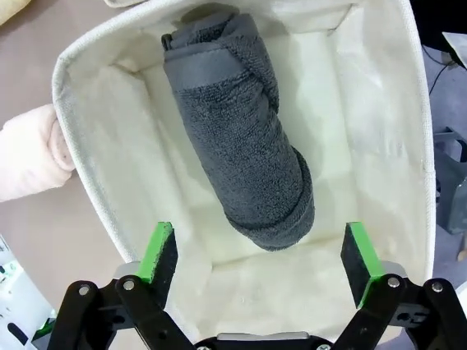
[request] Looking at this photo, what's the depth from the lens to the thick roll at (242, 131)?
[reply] ~8.0 inches
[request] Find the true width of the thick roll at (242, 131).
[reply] ~2.6 inches
